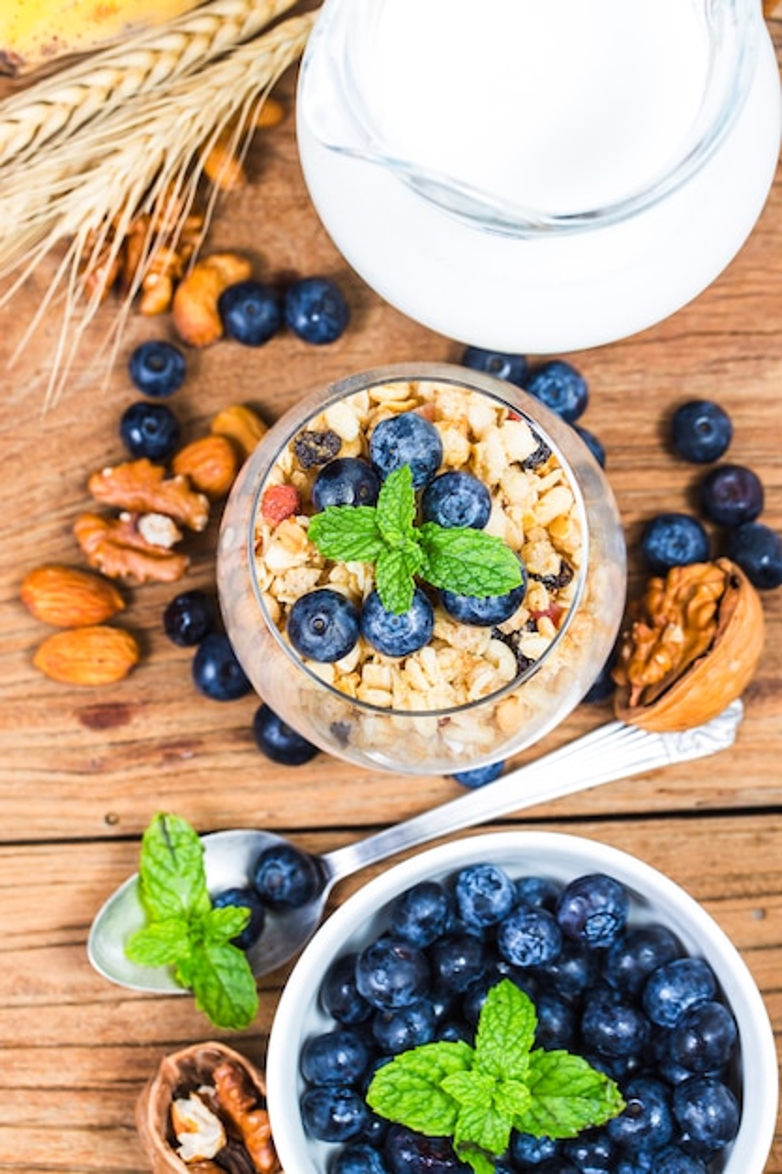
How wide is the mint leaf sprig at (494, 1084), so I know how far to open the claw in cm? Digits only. 5.2
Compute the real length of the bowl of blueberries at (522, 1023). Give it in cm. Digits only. 10.8
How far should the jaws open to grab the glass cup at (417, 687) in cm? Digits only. 8.5
